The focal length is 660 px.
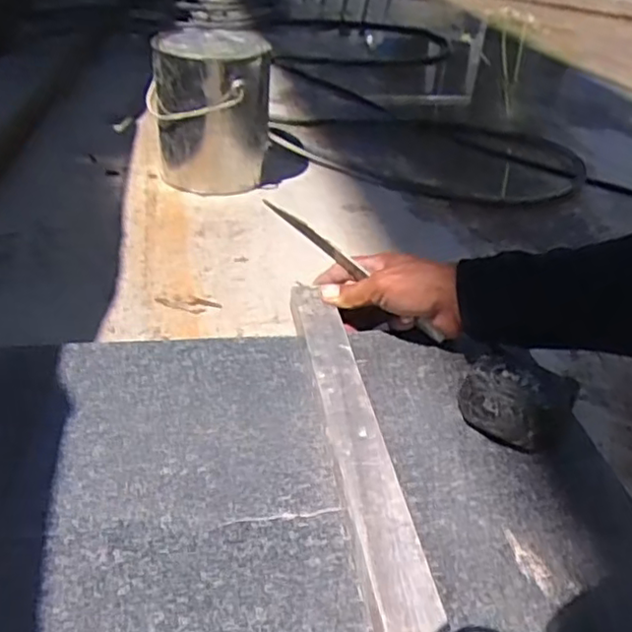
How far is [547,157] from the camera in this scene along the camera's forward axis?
114.6 cm

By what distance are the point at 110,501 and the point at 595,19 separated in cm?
239.7

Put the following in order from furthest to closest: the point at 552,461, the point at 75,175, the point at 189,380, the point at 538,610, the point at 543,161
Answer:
the point at 543,161, the point at 75,175, the point at 189,380, the point at 552,461, the point at 538,610

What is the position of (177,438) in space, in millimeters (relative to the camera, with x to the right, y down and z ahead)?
(-107, 94, 505)

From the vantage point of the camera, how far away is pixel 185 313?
70.9 cm

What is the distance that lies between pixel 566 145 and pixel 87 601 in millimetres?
1116

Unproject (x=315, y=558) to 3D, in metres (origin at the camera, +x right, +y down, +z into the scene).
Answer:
(0.000, 0.157, 0.425)

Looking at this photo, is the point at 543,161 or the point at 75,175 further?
the point at 543,161

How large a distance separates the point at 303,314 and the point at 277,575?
0.251 meters

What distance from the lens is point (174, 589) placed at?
40.0 cm

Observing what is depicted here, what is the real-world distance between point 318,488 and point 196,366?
0.549 feet

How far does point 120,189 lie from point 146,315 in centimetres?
34.7

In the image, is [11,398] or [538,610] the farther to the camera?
[11,398]

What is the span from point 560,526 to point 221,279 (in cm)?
46.1

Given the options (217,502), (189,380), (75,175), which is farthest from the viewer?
(75,175)

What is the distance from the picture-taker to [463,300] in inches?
21.62

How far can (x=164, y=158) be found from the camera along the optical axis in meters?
0.983

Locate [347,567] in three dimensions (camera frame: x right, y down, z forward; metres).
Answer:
(0.020, 0.161, 0.420)

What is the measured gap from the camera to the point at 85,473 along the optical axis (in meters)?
0.470

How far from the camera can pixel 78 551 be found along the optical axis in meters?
0.417

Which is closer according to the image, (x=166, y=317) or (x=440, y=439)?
(x=440, y=439)

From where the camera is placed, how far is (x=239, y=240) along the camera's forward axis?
854 millimetres

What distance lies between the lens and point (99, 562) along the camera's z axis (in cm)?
41.1
